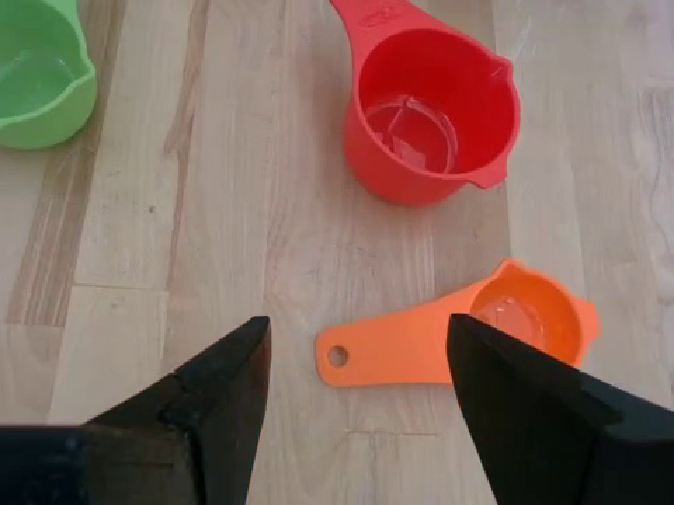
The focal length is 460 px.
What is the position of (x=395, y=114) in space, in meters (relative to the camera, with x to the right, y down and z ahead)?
(0.034, -0.082, 0.270)

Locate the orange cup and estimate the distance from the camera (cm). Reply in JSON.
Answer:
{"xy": [528, 316], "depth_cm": 24.3}

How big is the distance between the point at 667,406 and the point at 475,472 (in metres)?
0.12

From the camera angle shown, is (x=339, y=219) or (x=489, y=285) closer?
(x=489, y=285)

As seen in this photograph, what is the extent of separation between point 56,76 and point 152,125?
0.06m

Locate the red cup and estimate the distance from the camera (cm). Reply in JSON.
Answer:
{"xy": [433, 114], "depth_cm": 27.2}

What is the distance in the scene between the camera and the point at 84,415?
0.662ft

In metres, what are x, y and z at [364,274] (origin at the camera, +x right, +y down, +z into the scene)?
(0.014, 0.012, 0.246)

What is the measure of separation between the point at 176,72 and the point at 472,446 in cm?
26.0

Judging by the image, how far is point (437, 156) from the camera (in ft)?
0.88

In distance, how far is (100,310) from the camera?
21.5 cm

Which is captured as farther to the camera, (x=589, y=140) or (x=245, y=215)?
(x=589, y=140)

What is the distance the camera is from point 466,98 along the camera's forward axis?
25.0 centimetres

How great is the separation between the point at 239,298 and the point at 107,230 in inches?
2.99

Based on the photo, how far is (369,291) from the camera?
0.24 metres

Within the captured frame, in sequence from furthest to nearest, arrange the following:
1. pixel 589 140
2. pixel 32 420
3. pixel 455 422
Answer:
pixel 589 140 > pixel 455 422 > pixel 32 420

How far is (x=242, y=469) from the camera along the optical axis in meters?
0.08

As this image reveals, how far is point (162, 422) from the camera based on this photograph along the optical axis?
0.06 metres

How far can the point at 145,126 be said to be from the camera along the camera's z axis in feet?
0.80
